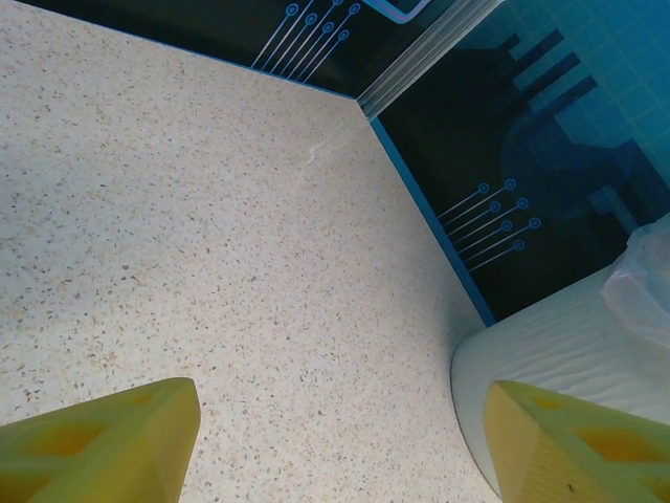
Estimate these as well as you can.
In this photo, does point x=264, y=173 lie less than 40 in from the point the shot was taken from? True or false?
True
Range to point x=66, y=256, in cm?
26.4
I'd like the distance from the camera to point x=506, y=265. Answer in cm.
68.1
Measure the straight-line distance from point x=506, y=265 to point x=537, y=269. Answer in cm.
4.9
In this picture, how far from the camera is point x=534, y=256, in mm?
653
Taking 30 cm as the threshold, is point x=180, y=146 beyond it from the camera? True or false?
True
